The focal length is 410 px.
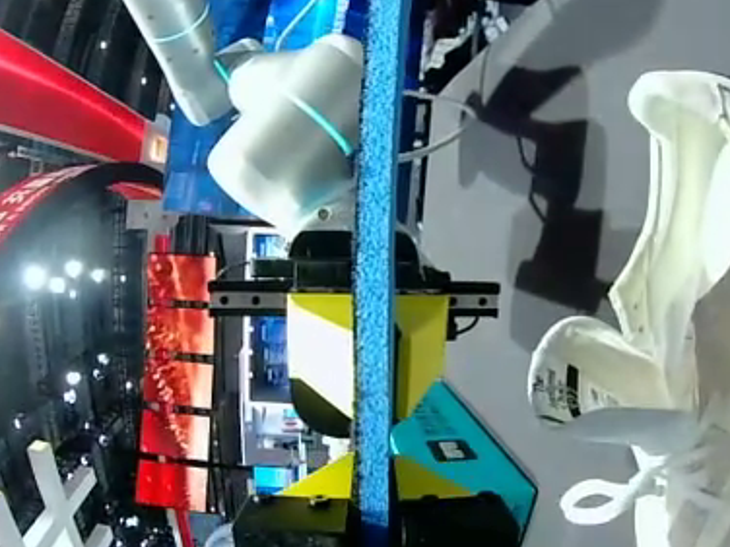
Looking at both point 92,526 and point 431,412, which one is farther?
point 92,526

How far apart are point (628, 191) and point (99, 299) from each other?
675.6 centimetres

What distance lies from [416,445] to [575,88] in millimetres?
464

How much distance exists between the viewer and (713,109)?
120mm

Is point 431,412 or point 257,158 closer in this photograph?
point 257,158

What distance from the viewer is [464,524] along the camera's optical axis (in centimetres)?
6.9

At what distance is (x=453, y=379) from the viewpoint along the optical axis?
2.240ft

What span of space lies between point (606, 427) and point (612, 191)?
274 millimetres

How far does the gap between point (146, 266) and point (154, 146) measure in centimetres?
201.2

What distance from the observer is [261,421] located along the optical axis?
6218 mm

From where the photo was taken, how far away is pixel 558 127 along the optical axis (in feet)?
1.342

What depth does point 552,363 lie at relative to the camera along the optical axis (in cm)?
16.0

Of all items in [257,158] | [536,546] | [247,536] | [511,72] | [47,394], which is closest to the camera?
[247,536]

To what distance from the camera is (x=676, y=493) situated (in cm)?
13.8

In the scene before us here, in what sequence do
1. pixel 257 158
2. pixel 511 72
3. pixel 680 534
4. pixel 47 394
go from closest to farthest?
1. pixel 680 534
2. pixel 257 158
3. pixel 511 72
4. pixel 47 394

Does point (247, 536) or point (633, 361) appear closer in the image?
point (247, 536)

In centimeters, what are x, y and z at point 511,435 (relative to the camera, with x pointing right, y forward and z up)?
(18.1, 46.1, -20.1)

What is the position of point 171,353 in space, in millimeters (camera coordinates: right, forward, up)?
(-3178, 6119, -1253)

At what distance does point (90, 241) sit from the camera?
5075mm

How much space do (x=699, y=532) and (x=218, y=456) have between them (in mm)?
7082

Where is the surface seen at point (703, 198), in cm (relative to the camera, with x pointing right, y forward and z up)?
(18.1, 16.5, 4.6)

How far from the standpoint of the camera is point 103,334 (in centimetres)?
555.9

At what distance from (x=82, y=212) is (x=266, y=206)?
19.602 ft
